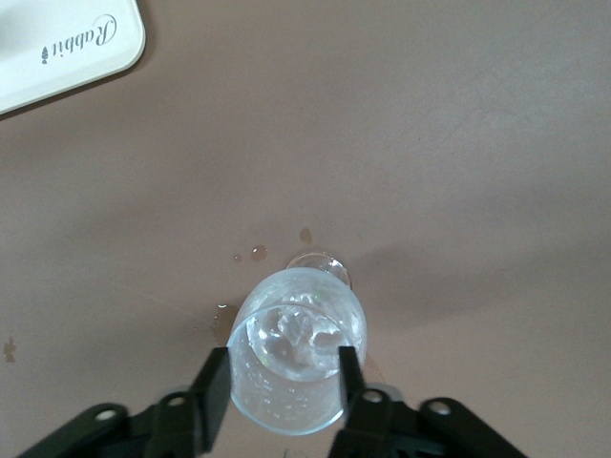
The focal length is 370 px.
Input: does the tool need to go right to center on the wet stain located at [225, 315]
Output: No
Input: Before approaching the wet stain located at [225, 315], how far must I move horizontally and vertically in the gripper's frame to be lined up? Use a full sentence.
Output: It's 7.1 centimeters to the left and 5.1 centimeters down in the gripper's frame.
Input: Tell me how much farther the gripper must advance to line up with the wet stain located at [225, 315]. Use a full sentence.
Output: The gripper's remaining advance to be level with the wet stain located at [225, 315] is 21.0 centimeters.
